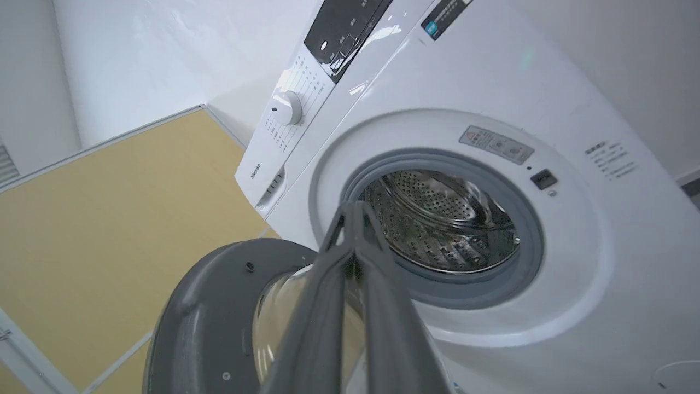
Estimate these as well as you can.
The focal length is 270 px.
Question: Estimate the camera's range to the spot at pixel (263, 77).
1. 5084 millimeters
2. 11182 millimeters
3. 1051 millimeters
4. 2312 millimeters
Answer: 3

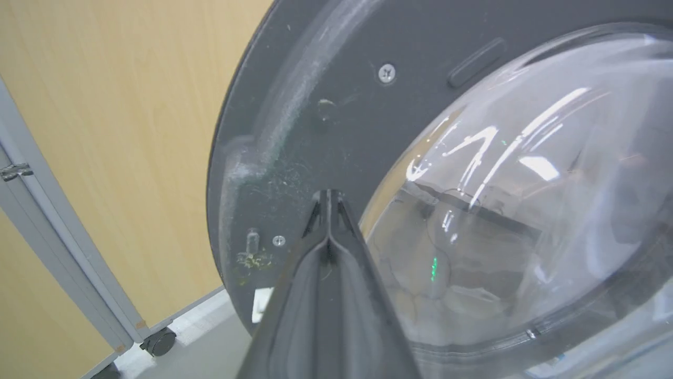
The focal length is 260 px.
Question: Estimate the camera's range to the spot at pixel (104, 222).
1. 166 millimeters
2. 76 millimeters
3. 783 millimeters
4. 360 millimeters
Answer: 4

